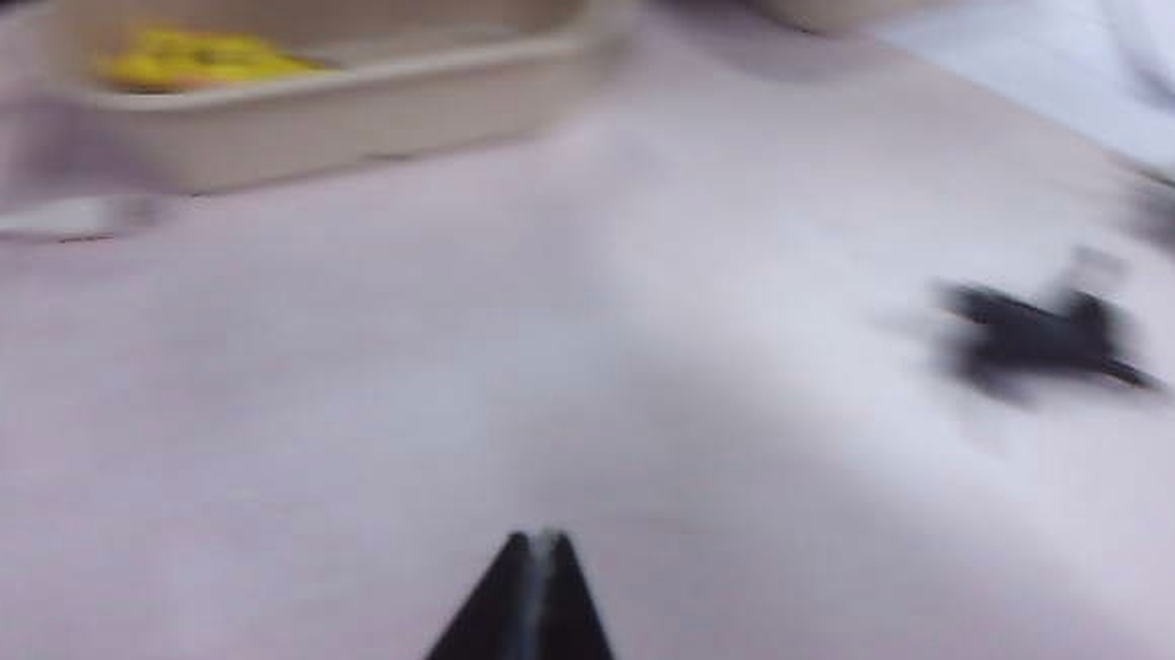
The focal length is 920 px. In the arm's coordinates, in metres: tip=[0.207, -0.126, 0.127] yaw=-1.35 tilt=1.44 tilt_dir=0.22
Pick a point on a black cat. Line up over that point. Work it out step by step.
Black cat: at (1042, 339)
Going straight down, the gripper lands: below the picture
Offset right in the picture ≈ 0.128 m
Offset up in the picture ≈ 0.132 m
Picture right, in the arm's axes = (cos(yaw), sin(yaw)) = (cos(-1.35), sin(-1.35)) = (0.219, -0.976)
Picture up, in the arm's axes = (-sin(yaw), cos(yaw)) = (0.976, 0.219)
Move = offset right * picture right + offset up * picture up = 0.128 * (0.219, -0.976) + 0.132 * (0.976, 0.219) = (0.157, -0.096) m
New position = tip + move = (0.207, -0.126) + (0.157, -0.096) = (0.364, -0.222) m
Length of the move = sqrt(0.157^2 + (-0.096)^2) = 0.184 m
Lined up before moving (within 0.02 m)? 0.184 >= 0.02, so no
